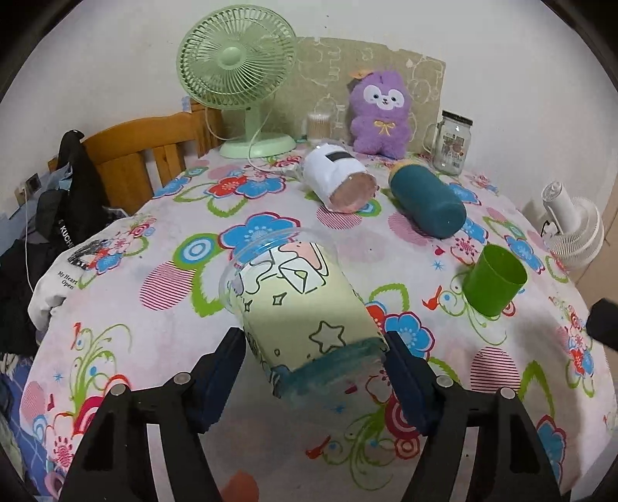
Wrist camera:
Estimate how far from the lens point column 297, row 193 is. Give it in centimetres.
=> 31.0 centimetres
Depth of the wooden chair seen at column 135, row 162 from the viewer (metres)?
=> 0.552 metres
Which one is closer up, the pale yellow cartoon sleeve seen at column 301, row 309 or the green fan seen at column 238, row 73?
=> The pale yellow cartoon sleeve
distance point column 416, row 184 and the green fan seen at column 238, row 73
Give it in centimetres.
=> 33.1 centimetres
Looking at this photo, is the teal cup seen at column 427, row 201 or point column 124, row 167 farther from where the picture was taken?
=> Point column 124, row 167
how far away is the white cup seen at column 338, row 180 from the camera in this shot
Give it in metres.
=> 0.233 metres
